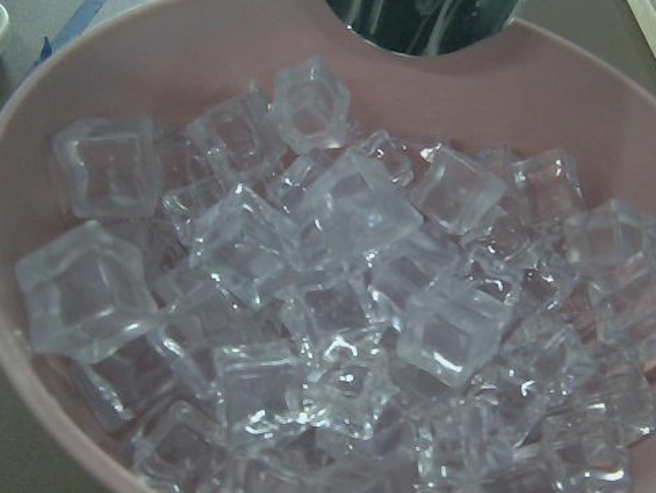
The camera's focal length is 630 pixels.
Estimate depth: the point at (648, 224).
19.4 cm
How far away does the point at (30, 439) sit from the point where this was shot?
20.4 cm
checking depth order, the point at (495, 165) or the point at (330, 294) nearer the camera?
the point at (330, 294)
